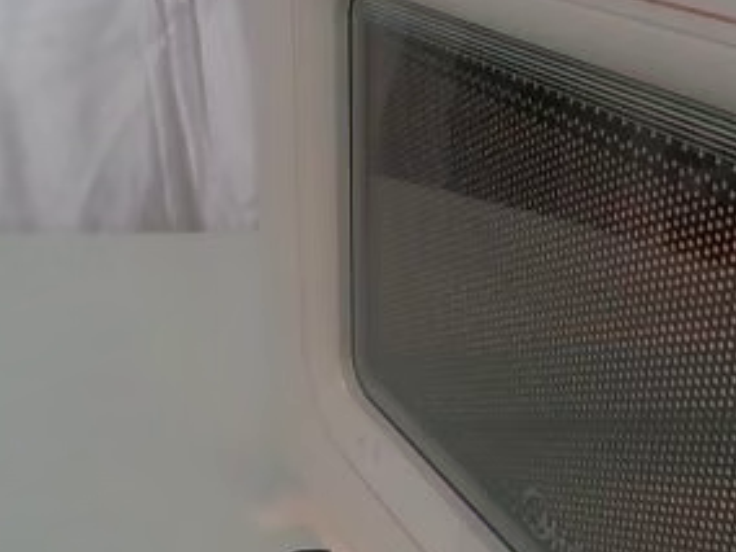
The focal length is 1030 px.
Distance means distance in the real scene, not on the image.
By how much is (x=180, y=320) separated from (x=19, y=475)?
13.2 cm

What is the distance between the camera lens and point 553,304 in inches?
8.73

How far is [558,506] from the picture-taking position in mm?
237

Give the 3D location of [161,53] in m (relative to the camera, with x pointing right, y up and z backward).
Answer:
(-0.130, 0.142, -0.664)

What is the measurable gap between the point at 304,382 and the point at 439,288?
0.352 ft

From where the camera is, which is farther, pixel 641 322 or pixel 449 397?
pixel 449 397

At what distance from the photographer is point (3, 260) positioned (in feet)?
1.995

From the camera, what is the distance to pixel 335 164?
304 mm

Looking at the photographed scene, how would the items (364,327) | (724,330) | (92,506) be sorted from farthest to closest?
(92,506) > (364,327) > (724,330)

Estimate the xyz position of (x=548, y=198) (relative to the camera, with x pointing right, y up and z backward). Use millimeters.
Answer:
(38, 16, -214)

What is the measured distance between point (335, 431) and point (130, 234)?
15.57 inches

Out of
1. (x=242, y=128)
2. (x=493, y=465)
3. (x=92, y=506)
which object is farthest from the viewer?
(x=242, y=128)

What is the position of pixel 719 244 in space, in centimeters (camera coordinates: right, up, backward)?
(6.2, 0.5, -17.6)

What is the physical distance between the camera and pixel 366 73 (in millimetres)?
279

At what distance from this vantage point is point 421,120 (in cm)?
25.5

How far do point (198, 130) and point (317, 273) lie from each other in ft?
1.234

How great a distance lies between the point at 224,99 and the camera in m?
0.675

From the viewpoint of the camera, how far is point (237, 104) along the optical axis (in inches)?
26.60

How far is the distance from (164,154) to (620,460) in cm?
52.6

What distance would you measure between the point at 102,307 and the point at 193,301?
47 mm

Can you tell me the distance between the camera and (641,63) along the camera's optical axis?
6.93 inches

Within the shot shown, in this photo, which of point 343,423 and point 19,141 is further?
point 19,141

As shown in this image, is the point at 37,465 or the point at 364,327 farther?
the point at 37,465
